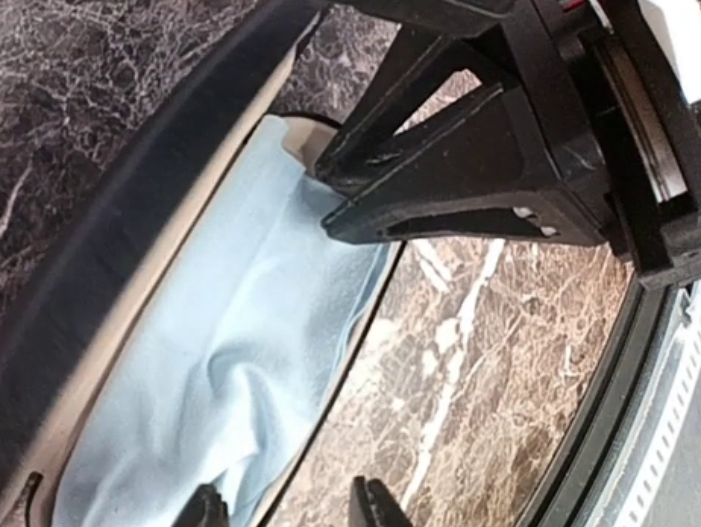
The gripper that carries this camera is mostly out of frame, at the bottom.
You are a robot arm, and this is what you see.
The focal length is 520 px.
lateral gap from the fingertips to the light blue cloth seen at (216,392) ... Left 2 cm
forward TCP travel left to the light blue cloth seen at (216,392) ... 5 cm
